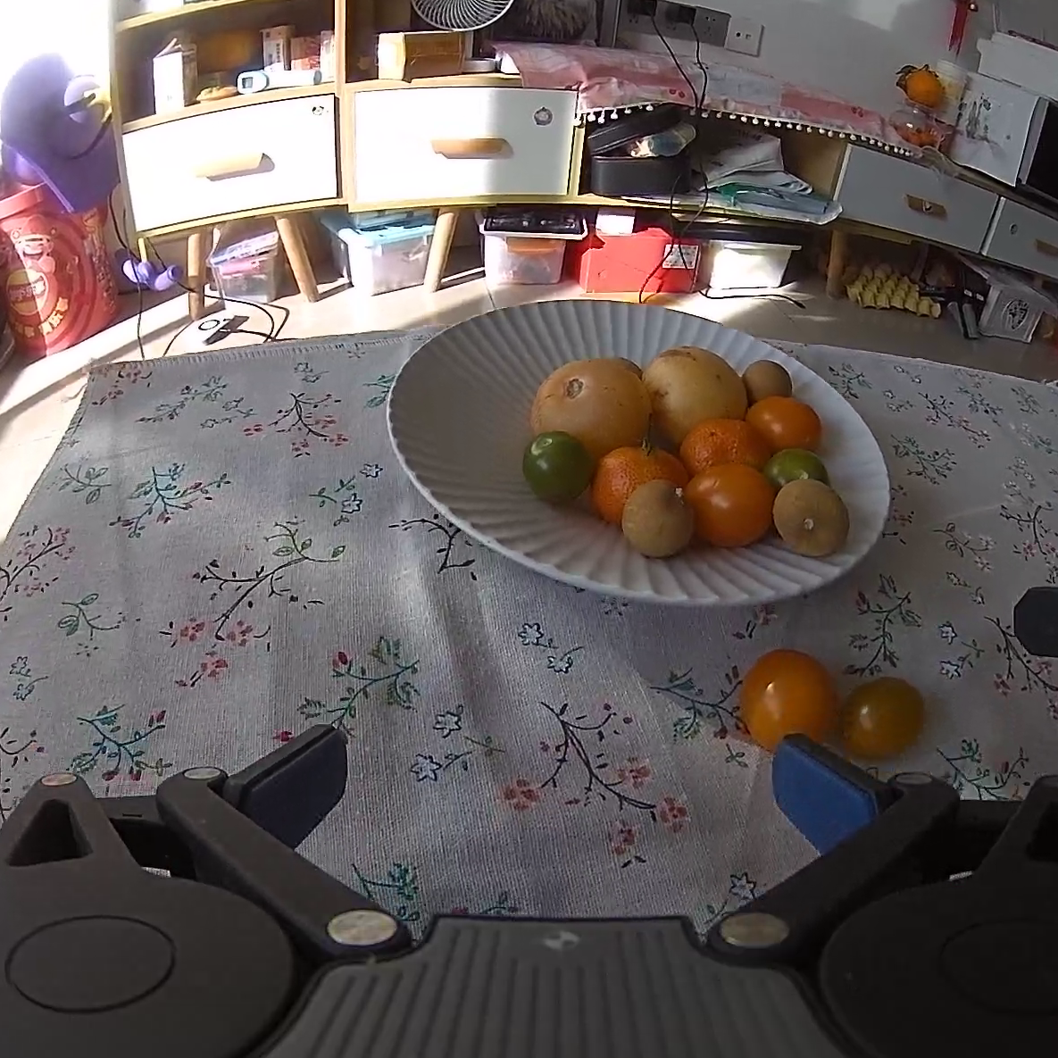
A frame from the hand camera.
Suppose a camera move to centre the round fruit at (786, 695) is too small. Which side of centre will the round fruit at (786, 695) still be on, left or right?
right
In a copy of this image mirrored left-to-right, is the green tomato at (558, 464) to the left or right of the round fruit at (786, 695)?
right
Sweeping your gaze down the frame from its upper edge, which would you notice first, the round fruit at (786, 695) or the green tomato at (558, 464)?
the green tomato
